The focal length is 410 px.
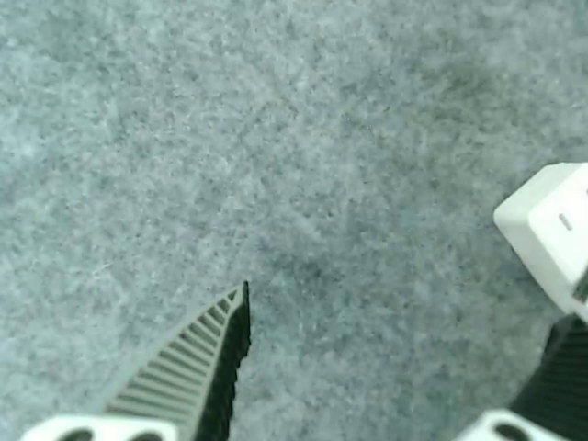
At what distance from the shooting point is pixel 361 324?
14.8 centimetres

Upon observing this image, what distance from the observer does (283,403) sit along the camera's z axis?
0.15 metres

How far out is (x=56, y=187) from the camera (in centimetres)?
12.9

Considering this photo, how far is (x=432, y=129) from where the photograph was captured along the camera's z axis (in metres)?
0.14

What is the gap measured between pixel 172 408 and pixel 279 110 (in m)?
0.09

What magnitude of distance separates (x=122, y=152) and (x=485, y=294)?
0.446 feet

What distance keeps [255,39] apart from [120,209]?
6.9cm

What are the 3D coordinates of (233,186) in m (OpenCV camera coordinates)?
(-0.019, -0.011, 0.137)

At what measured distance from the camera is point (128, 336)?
13.6cm

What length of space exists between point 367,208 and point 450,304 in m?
0.05

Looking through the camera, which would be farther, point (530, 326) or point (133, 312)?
point (530, 326)

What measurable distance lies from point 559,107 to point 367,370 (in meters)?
0.12

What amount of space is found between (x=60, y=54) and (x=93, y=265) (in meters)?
0.07

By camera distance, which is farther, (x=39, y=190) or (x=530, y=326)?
(x=530, y=326)

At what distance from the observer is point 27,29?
12.3cm

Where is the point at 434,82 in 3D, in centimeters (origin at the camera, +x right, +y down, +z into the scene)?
(4.9, -4.8, 14.4)

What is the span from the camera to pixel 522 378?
0.16 metres

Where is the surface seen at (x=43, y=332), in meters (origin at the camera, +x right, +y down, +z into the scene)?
(-0.079, 0.035, 0.131)

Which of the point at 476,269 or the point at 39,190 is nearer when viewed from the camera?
the point at 39,190

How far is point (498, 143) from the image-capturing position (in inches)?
5.88

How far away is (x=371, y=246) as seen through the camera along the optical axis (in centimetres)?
14.6
